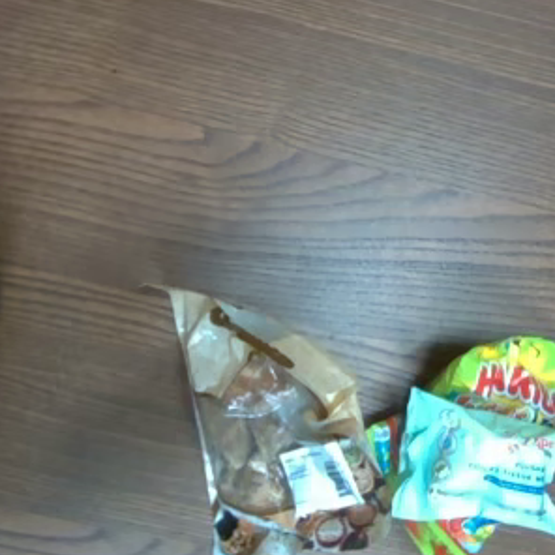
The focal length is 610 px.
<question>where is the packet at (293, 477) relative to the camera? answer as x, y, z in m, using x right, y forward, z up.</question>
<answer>[-0.004, 0.391, -0.118]</answer>
